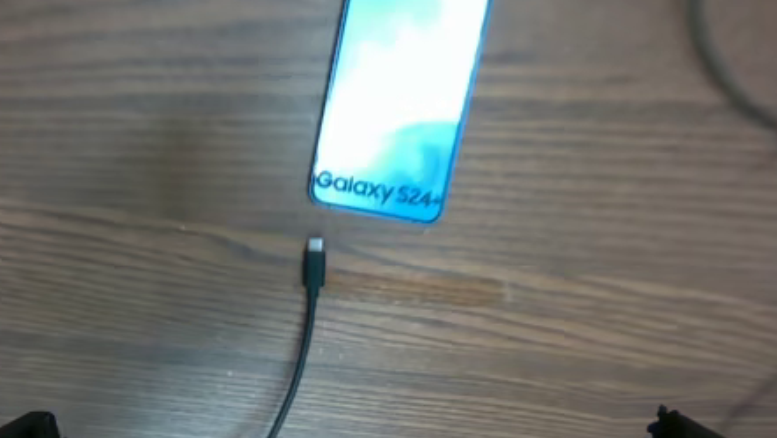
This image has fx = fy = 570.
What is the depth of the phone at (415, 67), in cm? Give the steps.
Real size ~ 7.5 cm
Edges: (336, 51), (474, 80)
Size in pixels = sqrt((474 - 336)**2 + (80 - 51)**2) = 141 px
Distance from the camera = focal length * real size / size in pixels = 570 * 7.5 / 141 = 30.3 cm
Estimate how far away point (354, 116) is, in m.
0.302
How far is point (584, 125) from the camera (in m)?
0.330
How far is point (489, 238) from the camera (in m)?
0.335
